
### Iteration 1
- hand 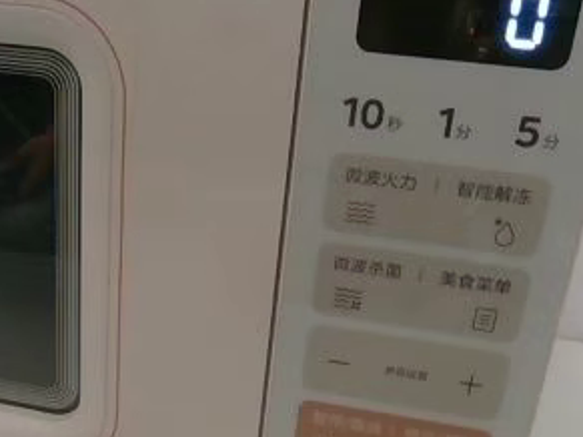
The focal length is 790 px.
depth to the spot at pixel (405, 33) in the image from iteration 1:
8 in.

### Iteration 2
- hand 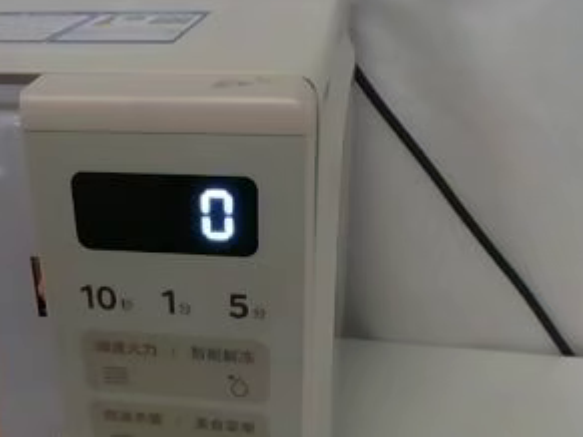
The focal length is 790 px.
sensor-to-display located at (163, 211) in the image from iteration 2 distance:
9 in.
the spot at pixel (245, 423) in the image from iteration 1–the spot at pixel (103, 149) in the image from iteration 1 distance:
4 in.
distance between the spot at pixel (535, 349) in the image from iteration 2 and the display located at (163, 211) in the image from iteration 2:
16 in.
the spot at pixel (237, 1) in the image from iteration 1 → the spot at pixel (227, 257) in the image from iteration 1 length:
3 in.
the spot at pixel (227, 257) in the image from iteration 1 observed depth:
9 in.
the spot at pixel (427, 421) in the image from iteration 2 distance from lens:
19 in.
